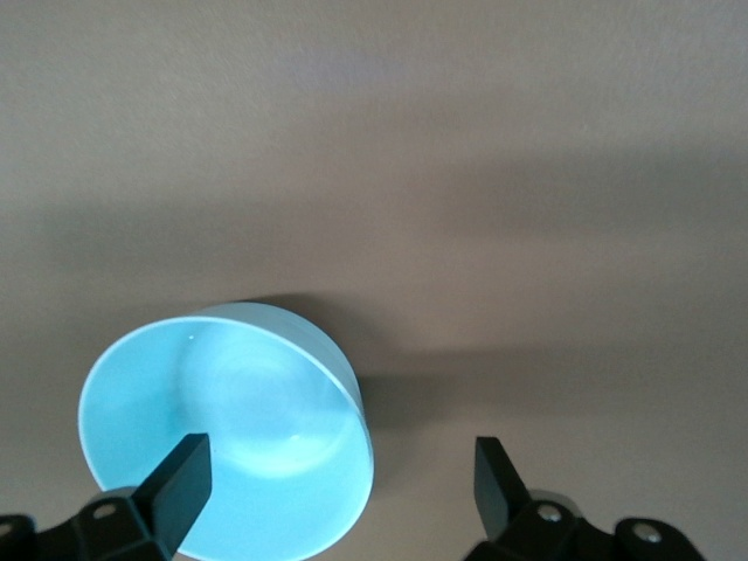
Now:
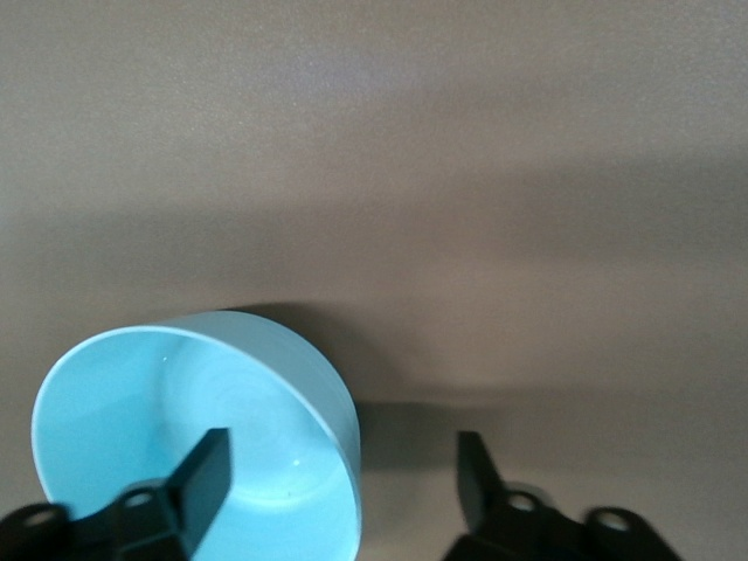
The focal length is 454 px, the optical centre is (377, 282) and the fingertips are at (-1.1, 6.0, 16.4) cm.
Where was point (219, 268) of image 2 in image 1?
[233, 258]
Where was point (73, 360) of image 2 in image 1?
[111, 356]
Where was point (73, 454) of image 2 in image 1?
[108, 436]
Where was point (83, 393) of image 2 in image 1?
[118, 382]
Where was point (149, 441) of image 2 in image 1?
[169, 420]
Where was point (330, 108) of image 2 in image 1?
[331, 102]
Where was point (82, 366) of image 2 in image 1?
[118, 359]
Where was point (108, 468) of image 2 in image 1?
[136, 446]
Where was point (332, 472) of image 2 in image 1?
[336, 437]
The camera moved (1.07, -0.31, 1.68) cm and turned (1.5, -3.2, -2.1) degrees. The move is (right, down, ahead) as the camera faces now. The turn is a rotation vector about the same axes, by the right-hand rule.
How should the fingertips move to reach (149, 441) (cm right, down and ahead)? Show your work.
Match in image 1: (169, 420)
Lens distortion: small
With the camera's turn undone = (169, 420) rotated by (-1.5, 3.2, 2.1) degrees = (192, 422)
Parallax in x = 192 - 149 = 43 px
Pixels from centre = 192 - 377 = -185 px
Depth = (focal length × move right - pixels from centre × move ahead) / parallax = (454 × 1.07 - (-185) × 1.68) / 43 = (485.78 - (-310.8)) / 43 = 796.58 / 43 = 18.5 cm
Right of the camera ≈ -9.4 cm
Down from the camera ≈ 6.6 cm
Offset = (right, down, depth) - fingertips = (-9.4, 6.6, 18.5) - (-1.1, 6.0, 16.4) = (-8.3, 0.6, 2.1) cm
Between the fingers? no
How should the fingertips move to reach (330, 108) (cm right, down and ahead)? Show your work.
Match in image 1: (331, 102)
Lens distortion: small
With the camera's turn undone = (331, 102) rotated by (-1.5, 3.2, 2.1) degrees = (363, 115)
Parallax in x = 363 - 330 = 33 px
Pixels from centre = 363 - 377 = -14 px
Depth = (focal length × move right - pixels from centre × move ahead) / parallax = (454 × 1.07 - (-14) × 1.68) / 33 = (485.78 - (-23.52)) / 33 = 509.3 / 33 = 15.4 cm
Right of the camera = (x - centre x) × depth / focal length = (330 - 377) × 15.4 / 454 = -1.6 cm
Down from the camera = (y - centre y) × depth / focal length = (108 - 282) × 15.4 / 454 = -5.9 cm
Offset = (right, down, depth) - fingertips = (-1.6, -5.9, 15.4) - (-1.1, 6.0, 16.4) = (-0.5, -11.9, -1.0) cm
Between the fingers? no
